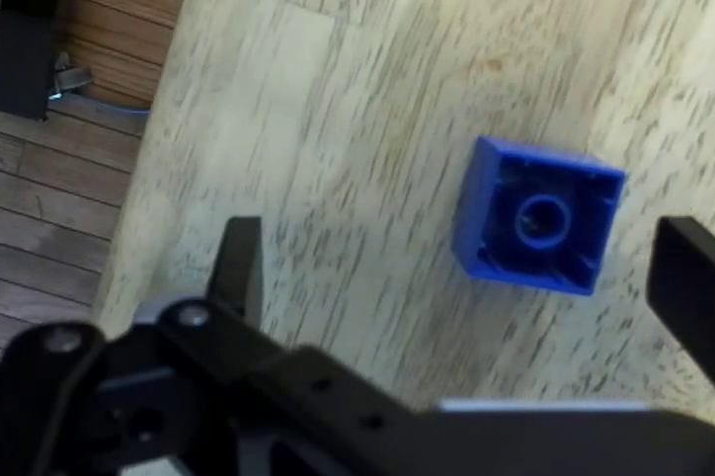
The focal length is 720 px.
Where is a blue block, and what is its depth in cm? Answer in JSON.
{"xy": [540, 193], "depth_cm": 17.2}
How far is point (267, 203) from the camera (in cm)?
19.1
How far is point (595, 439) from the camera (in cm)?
9.0
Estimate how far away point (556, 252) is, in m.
0.180
